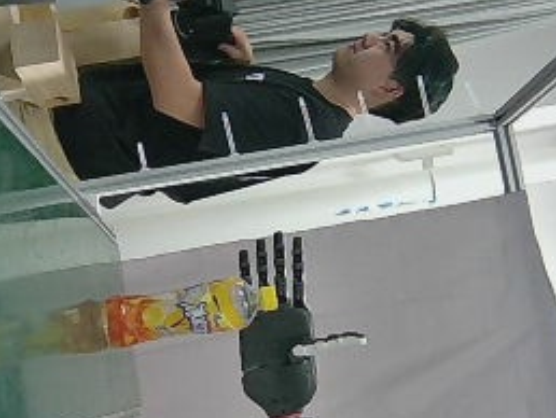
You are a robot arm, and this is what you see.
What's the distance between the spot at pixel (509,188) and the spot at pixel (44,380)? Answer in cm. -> about 126.4 centimetres
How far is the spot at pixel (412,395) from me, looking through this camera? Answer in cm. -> about 182.9 centimetres
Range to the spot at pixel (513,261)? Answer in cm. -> about 186.8 centimetres
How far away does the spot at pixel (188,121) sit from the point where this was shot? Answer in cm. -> about 215.8 centimetres
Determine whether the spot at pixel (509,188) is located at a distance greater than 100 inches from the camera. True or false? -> false
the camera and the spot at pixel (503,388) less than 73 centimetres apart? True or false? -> false
